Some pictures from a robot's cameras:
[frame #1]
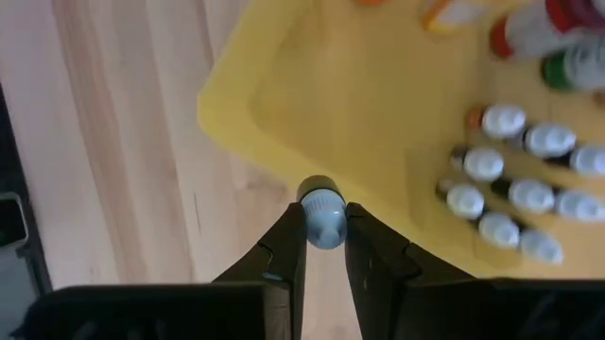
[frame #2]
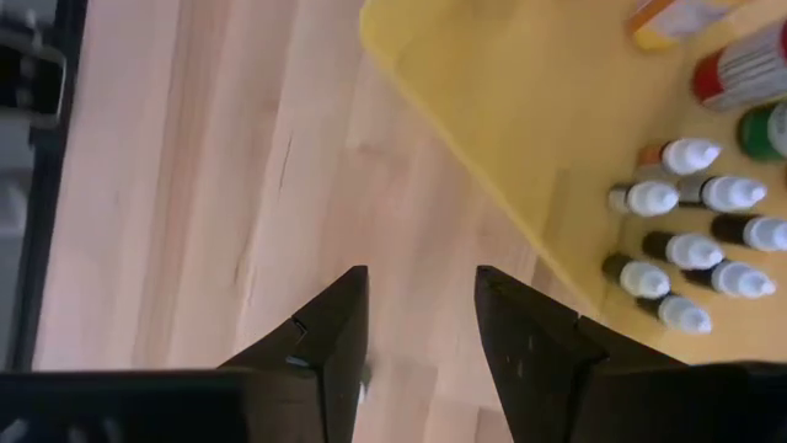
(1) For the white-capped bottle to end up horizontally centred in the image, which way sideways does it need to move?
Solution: Left.
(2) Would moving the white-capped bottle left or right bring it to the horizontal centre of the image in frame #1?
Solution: Left.
